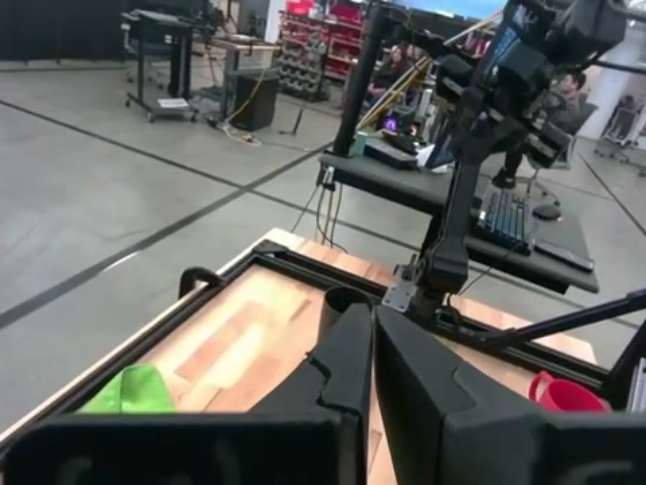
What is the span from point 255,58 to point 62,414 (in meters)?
5.38

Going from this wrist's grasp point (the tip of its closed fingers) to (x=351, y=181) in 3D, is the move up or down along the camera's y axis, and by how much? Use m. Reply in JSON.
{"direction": "up", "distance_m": 0.198}

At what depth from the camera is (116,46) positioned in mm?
5897

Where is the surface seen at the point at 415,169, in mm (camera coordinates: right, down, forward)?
(285, -226, 1343)

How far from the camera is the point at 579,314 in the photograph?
0.76 metres

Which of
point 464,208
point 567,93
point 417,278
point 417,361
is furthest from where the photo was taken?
point 417,278

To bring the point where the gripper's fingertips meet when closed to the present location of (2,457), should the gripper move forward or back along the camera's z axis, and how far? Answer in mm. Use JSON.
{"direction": "forward", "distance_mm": 346}

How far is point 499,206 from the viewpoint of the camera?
134.8 centimetres

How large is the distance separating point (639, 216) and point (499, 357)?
4710mm

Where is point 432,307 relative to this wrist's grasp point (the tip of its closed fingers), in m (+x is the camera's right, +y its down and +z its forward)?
(0.195, 0.103, 0.710)

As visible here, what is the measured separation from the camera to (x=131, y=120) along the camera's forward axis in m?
4.44

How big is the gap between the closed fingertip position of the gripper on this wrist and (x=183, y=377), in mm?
616

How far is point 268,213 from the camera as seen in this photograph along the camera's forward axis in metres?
3.25

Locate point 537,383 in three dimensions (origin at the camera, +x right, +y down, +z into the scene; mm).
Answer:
(342, 224, 680)

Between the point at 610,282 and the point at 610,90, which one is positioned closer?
the point at 610,282

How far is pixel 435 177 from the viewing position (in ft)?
4.34

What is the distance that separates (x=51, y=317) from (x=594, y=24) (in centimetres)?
219.4

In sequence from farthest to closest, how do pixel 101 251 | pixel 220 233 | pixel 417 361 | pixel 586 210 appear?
pixel 586 210
pixel 220 233
pixel 101 251
pixel 417 361

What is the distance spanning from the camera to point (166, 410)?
565 millimetres

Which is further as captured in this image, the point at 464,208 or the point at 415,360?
the point at 464,208

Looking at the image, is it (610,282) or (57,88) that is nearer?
(610,282)

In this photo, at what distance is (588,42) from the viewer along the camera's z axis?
0.46 metres

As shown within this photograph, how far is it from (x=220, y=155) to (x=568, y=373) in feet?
12.22

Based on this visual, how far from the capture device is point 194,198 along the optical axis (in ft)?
10.59

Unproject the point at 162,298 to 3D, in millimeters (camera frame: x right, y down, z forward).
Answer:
(-805, 280, 2193)

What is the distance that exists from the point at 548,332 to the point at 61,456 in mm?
875

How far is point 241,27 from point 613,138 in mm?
4928
